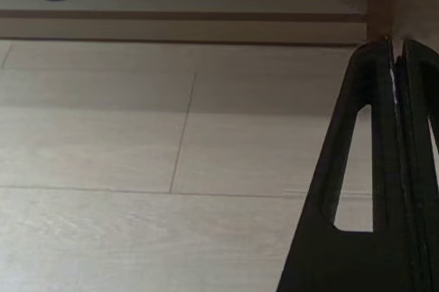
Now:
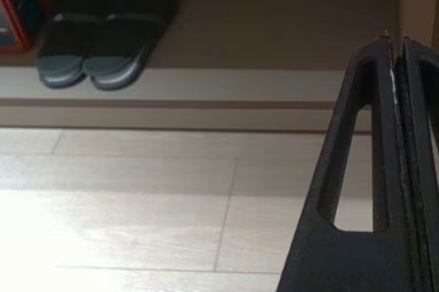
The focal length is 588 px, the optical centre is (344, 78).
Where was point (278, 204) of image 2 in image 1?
[238, 121]
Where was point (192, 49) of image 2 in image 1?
out of view
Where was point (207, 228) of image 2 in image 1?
[163, 147]
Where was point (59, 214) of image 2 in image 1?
[10, 133]
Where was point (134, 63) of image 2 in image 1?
out of view
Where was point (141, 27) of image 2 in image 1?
out of view
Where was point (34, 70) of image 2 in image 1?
out of view
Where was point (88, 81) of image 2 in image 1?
out of view
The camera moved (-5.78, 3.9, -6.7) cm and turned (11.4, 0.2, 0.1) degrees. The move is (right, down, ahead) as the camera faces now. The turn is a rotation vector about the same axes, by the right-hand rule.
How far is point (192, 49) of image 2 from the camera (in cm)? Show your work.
In image 1: out of view, so can't triangulate
Depth by eye: about 102.8 cm
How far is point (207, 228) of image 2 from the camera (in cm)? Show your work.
In image 1: (163, 147)
Lens distortion: small
With the camera's turn undone = (163, 147) rotated by (-11.4, -0.2, -0.1) degrees = (153, 271)
Disparity in x = 153 - 207 = -54 px
Pixels from centre = 153 - 344 = -191 px
Depth = (focal length * move right - pixels from centre * move ahead) / disparity = (588 * (-5.78) - (-191) * (-6.7)) / (-54) = (-3398.64 - 1279.7) / (-54) = -4678.34 / (-54) = 86.6 cm
